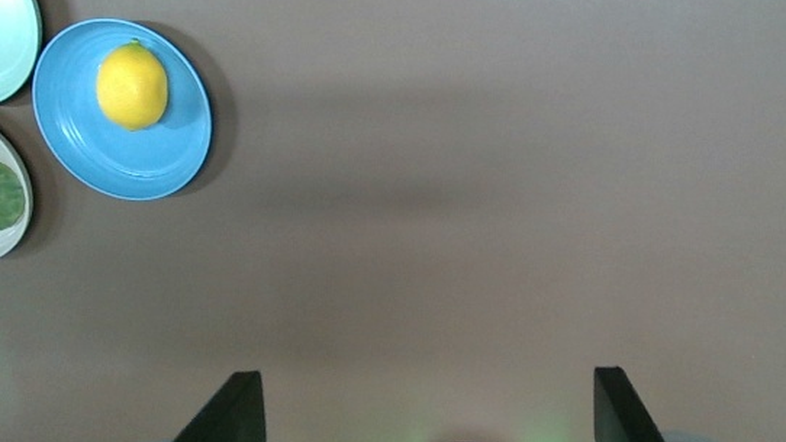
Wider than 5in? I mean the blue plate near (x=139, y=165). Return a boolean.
True
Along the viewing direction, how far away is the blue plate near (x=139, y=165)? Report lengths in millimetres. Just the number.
627
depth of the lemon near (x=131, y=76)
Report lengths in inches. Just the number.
21.7
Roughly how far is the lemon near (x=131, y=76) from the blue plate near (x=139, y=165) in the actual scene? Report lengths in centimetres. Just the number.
12.2
